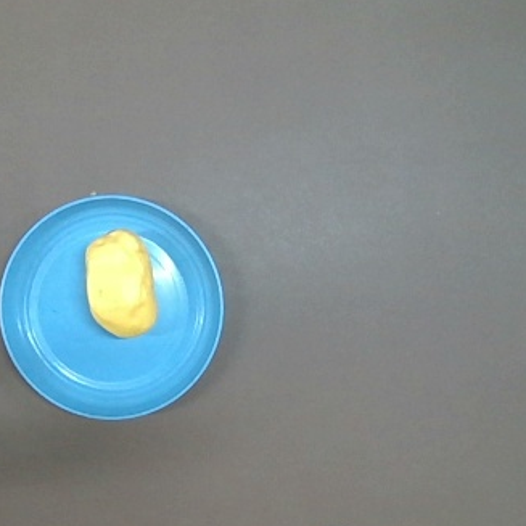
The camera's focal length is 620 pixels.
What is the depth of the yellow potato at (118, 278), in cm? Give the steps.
Real span: about 8.8 cm
Edge pixels: (112, 232), (127, 336)
Span in the image = sqrt((127 - 112)^2 + (336 - 232)^2) = 105 px
Distance = focal length * real span / span in the image = 620 * 8.8 / 105 = 52.0 cm
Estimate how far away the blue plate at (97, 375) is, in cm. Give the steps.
Real span: about 19.7 cm
Edge pixels: (111, 195), (111, 419)
Span in the image = 419 - 195 = 224 px
Distance = focal length * real span / span in the image = 620 * 19.7 / 224 = 54.5 cm
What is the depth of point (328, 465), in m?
0.579
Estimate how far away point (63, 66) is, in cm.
55.5
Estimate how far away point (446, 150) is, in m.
0.561
